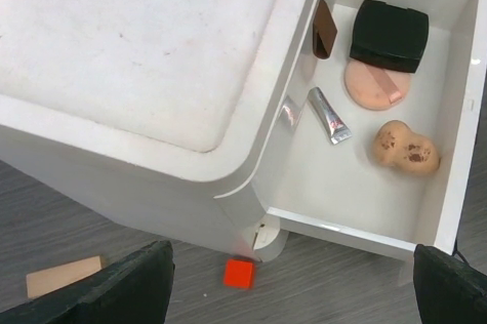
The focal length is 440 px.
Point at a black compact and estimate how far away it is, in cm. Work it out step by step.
Pixel: (391, 27)
Edges: (354, 27), (425, 46)
Apparent size = √((425 − 354)² + (46 − 27)²) = 73 px
Real size ≈ 6.5 cm
Distance from the camera = focal length × real size ÷ apparent size = 440 × 6.5 ÷ 73 = 39.2 cm
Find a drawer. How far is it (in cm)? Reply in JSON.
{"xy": [346, 201], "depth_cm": 37.7}
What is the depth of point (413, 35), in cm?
39.0
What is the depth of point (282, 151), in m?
0.30
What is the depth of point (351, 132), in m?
0.39
